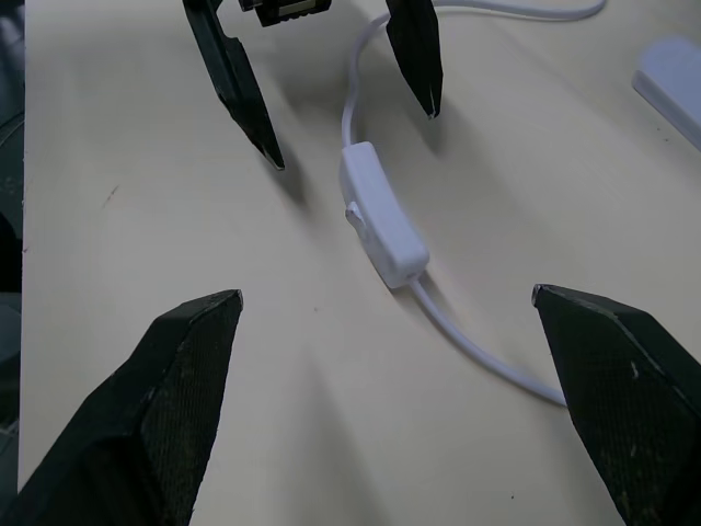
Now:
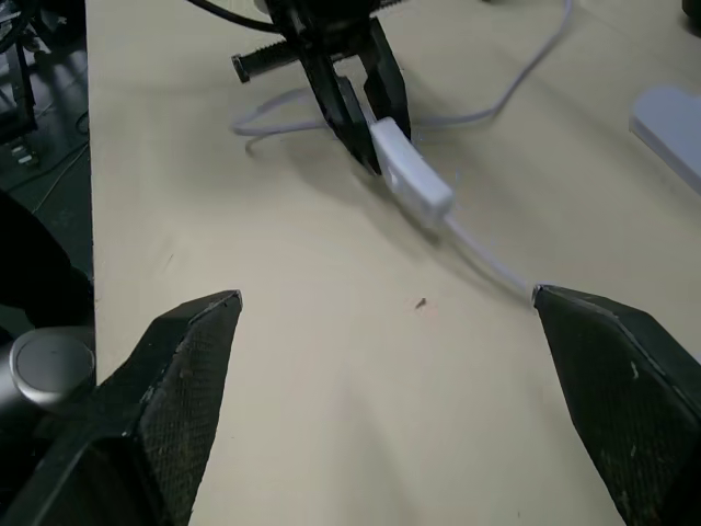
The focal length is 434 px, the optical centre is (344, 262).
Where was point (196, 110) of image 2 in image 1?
[154, 49]
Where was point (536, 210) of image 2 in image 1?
[533, 174]
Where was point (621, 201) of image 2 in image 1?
[623, 167]
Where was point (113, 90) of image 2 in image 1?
[55, 22]
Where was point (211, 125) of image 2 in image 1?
[171, 67]
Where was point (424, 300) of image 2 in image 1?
hidden
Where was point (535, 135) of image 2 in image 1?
[531, 95]
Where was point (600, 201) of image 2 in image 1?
[601, 167]
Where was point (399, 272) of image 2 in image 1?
hidden
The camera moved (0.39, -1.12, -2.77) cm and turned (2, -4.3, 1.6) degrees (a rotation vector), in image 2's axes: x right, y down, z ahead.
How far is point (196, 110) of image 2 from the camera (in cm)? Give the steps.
Same point in image 1: (154, 49)
Lens distortion: small
Corrected for the turn = (154, 49) rotated by (-2, 4.3, -1.6) degrees = (189, 78)
Parallax in y = 78 - 110 = -32 px
Pixels from centre = 78 - 262 = -184 px
Depth = (focal length * move down - pixels from centre * move ahead) / parallax = (434 * (-1.12) - (-184) * (-2.77)) / (-32) = (-486.08 - 509.68) / (-32) = -995.76 / (-32) = 31.1 cm
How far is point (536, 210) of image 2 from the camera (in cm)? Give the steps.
Same point in image 1: (533, 174)
Lens distortion: small
Corrected for the turn = (533, 174) rotated by (-2, 4.3, -1.6) degrees = (569, 181)
Parallax in x = 569 - 536 = 33 px
Pixels from centre = 569 - 344 = 225 px
Depth = (focal length * move right - pixels from centre * move ahead) / parallax = (434 * 0.39 - 225 * (-2.77)) / 33 = (169.26 - (-623.25)) / 33 = 792.51 / 33 = 24.0 cm
